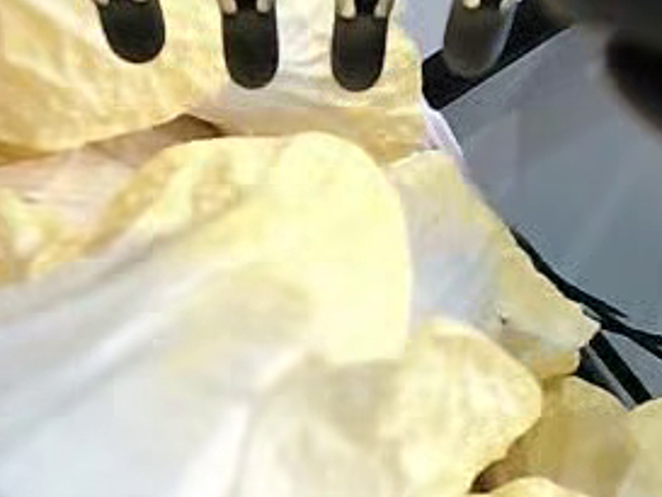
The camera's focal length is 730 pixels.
The distance from the camera to the pale yellow leafy cabbage located at column 263, row 444 is 13.0 centimeters.
Subtracting the depth of the surface at column 15, row 495 from that of the surface at column 35, row 296 gives 2.9 centimeters.
The 3D distance between the surface at column 149, row 408 and the pale yellow leafy cabbage located at column 263, row 444 comes to 2.1 centimeters.
The surface at column 318, row 427 appears at a camera distance of 13.6 centimeters.
The depth of the surface at column 149, row 408 is 12.7 centimeters.
The camera's distance to the surface at column 272, row 437 comes out to 13.2 centimeters.
In the real scene, the surface at column 318, row 427 and the surface at column 122, row 313 are separated by 4.3 centimeters, point to point.
The estimated depth of the surface at column 83, row 461 from the camera is 11.8 centimeters.
